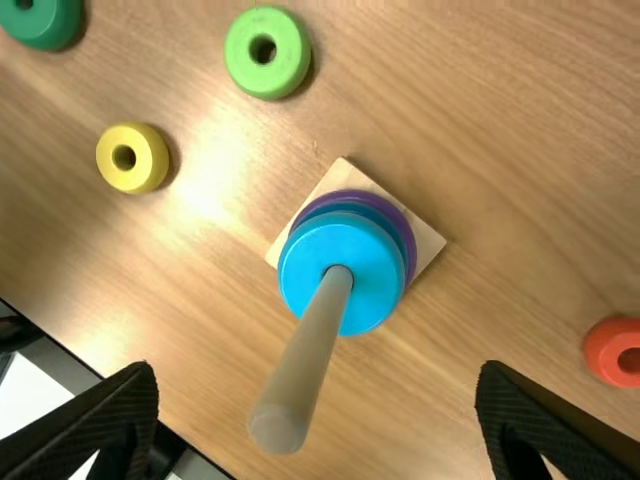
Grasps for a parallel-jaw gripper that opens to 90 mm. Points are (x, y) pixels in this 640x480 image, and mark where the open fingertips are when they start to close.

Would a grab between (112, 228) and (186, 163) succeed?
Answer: No

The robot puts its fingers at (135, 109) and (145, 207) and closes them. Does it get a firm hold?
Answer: Yes

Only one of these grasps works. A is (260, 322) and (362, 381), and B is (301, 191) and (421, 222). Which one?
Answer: A

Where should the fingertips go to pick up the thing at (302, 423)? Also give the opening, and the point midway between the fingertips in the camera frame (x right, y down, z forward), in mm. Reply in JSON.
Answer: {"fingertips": [[257, 315], [370, 362]], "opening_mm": 37, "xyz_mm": [0, 29, 117]}

